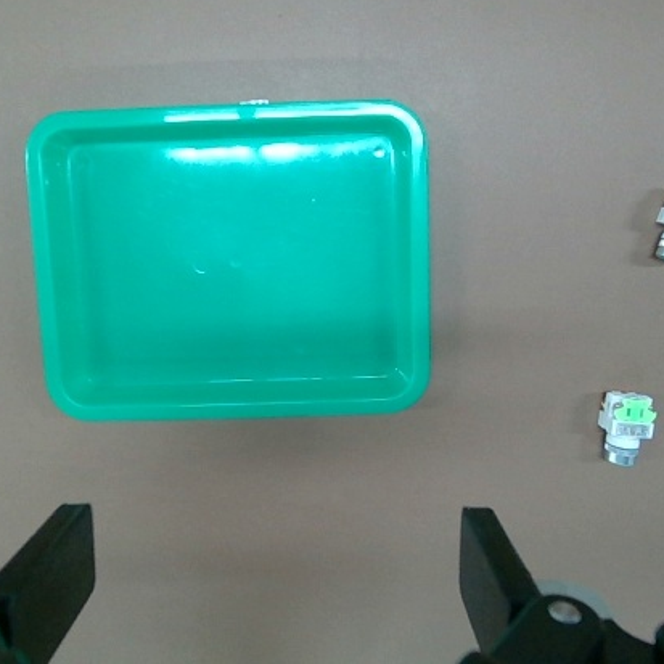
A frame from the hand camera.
Q1. From this vantage point, how far off is the green tray at x=233, y=253, in centimeters?
A1. About 55.1 centimetres from the camera.

Q2. Would you say the green tray at x=233, y=253 is wider than 10 centimetres?
A2. yes

